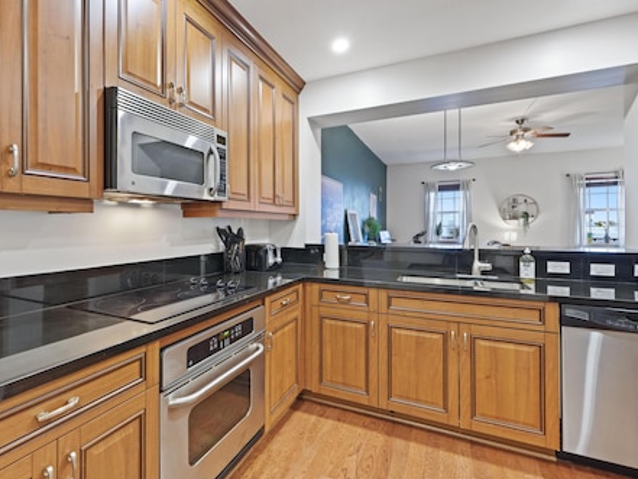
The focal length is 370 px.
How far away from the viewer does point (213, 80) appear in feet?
6.41

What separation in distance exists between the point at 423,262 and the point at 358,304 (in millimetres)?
744

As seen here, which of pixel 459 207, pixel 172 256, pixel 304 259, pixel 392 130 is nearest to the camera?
pixel 172 256

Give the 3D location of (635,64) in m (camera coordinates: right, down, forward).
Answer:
(1.79, -1.01, 2.31)

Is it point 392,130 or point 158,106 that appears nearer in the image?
point 158,106

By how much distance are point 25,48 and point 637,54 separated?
3021 mm

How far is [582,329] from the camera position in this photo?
6.61 feet

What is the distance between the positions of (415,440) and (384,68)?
2.52 metres

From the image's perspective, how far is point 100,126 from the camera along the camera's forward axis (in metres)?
1.31

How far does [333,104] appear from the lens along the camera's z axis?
9.76 ft

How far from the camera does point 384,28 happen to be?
2293 millimetres

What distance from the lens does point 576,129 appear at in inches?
222

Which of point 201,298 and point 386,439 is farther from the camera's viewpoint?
point 386,439

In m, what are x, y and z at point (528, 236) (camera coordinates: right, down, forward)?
(3.72, -0.07, 7.14)

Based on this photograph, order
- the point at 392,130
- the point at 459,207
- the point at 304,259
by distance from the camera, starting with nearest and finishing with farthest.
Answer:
1. the point at 304,259
2. the point at 392,130
3. the point at 459,207

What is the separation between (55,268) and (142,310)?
17.1 inches

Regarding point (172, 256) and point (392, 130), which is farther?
point (392, 130)

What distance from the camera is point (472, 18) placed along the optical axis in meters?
2.23

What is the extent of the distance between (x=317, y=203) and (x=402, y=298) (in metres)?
1.31

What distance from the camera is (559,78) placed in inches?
96.7

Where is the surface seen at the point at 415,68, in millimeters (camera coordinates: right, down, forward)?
(677, -1235, 2721)

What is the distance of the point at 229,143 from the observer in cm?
211

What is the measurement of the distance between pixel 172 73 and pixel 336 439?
217 centimetres
